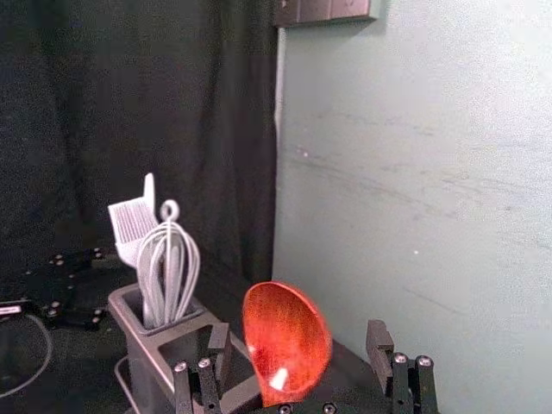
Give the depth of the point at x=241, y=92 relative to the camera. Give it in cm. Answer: 84.6 centimeters
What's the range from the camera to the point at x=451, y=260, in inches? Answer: 25.7 inches
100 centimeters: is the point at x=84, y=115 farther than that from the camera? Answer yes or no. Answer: no
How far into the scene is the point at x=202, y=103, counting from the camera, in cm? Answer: 82.3 centimeters
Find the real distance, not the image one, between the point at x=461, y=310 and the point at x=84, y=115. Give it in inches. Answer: 34.1 inches
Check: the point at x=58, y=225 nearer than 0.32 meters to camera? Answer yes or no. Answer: no
